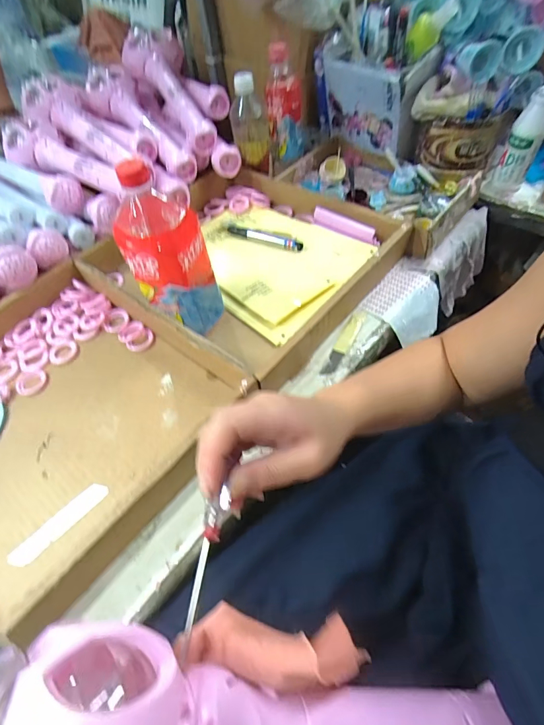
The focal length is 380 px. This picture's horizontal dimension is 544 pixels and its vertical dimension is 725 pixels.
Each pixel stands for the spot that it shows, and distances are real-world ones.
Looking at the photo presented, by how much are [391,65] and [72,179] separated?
538mm

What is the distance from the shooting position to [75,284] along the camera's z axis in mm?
563

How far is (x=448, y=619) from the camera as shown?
0.322 metres

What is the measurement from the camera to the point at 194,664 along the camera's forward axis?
0.675 ft

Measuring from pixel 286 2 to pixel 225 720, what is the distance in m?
0.947

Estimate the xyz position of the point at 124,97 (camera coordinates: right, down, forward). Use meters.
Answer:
(-0.272, -0.489, 0.703)

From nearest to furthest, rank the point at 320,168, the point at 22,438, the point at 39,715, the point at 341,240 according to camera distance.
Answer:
the point at 39,715 → the point at 22,438 → the point at 341,240 → the point at 320,168

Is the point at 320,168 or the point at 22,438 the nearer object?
the point at 22,438

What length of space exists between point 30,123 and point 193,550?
730mm

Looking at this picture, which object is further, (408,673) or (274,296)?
(274,296)

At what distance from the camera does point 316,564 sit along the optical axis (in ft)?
1.223

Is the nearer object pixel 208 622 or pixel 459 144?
pixel 208 622

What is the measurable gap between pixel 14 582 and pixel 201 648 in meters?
0.259

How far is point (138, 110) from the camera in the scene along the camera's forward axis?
699 millimetres

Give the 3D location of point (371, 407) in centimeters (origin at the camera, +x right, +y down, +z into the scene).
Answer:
(8.1, 3.7, 31.0)

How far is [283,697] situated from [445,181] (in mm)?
747

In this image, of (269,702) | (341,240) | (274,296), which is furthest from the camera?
(341,240)

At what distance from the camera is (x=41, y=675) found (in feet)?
0.500

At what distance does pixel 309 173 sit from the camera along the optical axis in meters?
0.719

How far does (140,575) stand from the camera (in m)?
0.355

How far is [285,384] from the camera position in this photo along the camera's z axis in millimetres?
470

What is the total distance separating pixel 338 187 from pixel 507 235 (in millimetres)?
416

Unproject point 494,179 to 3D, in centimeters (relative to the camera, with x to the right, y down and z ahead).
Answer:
(39.8, -32.7, 68.3)
